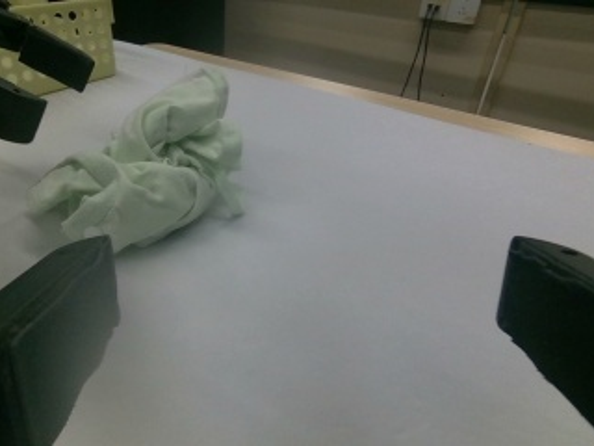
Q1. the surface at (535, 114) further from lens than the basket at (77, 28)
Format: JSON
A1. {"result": true}

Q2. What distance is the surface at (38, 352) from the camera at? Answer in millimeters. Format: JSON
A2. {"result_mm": 60}

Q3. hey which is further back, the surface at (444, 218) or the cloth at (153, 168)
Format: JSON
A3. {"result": "surface at (444, 218)"}

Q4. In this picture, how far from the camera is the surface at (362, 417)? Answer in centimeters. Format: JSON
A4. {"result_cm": 15}

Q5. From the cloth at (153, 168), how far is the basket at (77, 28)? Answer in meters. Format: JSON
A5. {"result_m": 0.30}

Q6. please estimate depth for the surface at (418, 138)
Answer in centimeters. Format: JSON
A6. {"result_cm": 36}

